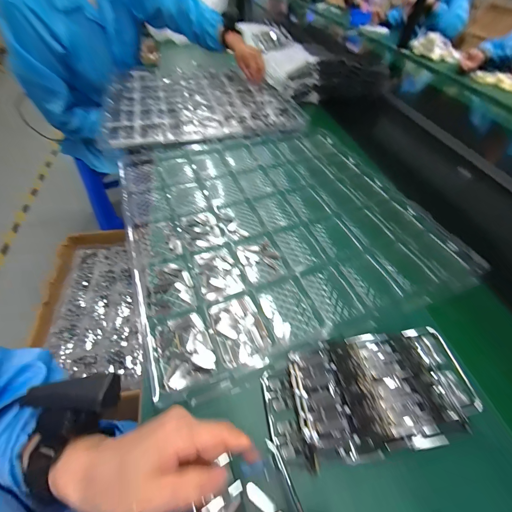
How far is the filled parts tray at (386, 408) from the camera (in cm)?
26.7
